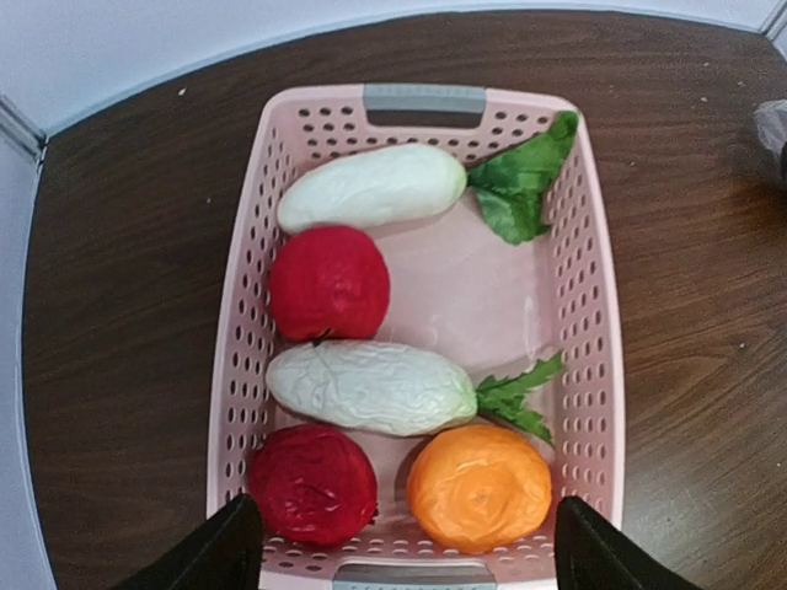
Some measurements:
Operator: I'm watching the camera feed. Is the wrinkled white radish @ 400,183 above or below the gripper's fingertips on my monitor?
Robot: In the image, the wrinkled white radish @ 400,183 is above the gripper's fingertips.
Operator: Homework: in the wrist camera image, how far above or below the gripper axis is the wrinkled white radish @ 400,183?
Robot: Looks like 5.3 cm up.
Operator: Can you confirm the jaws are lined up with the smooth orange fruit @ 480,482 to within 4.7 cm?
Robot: no
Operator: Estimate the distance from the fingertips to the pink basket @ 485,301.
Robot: 20.9 cm in a straight line.
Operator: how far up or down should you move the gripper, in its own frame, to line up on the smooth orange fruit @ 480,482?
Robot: The gripper should go 8.1 cm down.
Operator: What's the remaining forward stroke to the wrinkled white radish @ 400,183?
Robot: Still 20.2 cm.
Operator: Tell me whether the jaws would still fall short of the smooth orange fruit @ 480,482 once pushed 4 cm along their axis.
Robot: yes
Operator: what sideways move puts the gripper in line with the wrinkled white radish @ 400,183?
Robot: Approximately 0.6 cm left.
